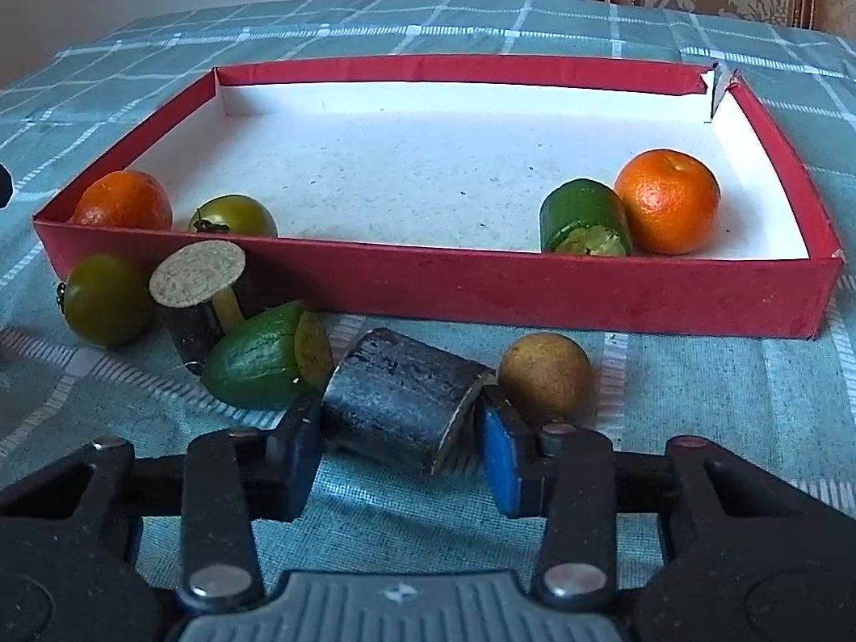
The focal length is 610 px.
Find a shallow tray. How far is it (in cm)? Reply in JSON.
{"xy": [567, 287], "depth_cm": 18.5}
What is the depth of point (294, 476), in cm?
9.8
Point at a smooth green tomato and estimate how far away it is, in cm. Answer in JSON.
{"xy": [231, 218], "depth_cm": 21.6}
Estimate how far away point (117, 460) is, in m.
0.080
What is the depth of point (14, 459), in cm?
16.5
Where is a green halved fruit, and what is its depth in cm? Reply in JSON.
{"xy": [259, 359], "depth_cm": 16.8}
